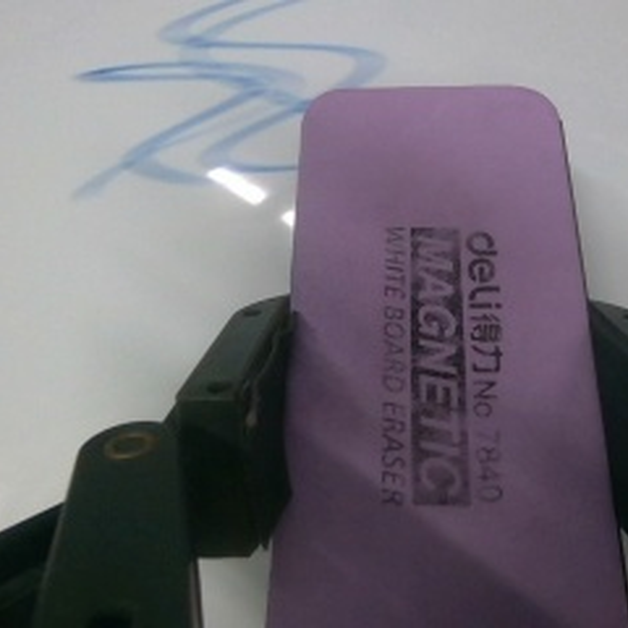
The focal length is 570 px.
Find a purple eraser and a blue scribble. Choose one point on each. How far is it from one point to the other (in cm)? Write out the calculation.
Purple eraser: pixel (451, 527), depth ≈ 7.9 cm
Blue scribble: pixel (265, 85), depth ≈ 15.0 cm
Gap in the image plane ≈ 9.9 cm
Depth gap = 15.0 - 7.9 = 7.1 cm
Straight-line distance = √(gap in the image plane² + depth gap²) = √(9.9² + 7.1²) = 12.2 cm
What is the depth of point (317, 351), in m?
0.089
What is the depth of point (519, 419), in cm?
8.4
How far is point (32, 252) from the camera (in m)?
0.134
